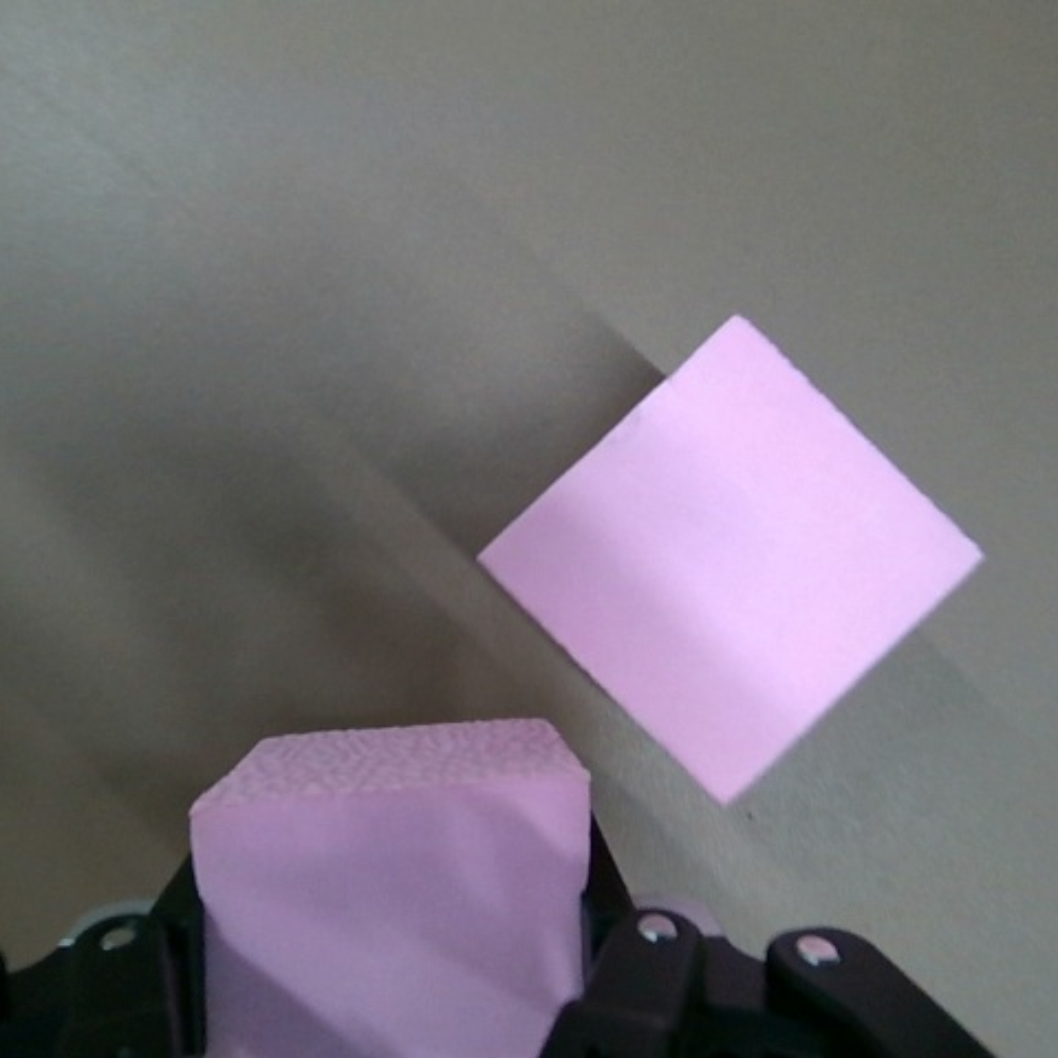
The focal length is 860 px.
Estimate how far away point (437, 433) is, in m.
0.204
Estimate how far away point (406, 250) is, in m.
0.205
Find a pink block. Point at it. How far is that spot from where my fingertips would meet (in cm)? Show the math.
Where the fingertips would meet: at (407, 843), depth ≈ 16.4 cm
Pink block: at (393, 876), depth ≈ 12.1 cm
Forward = object depth - fingertip depth = 12.1 - 16.4 = -4.3 cm
Right of the fingertips ≈ 0.1 cm
Down from the fingertips ≈ -1.1 cm
Distance = √(forward² + right² + down²) = √((-4.3)² + 0.1² + (-1.1)²) = 4.4 cm
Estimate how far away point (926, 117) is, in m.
0.202
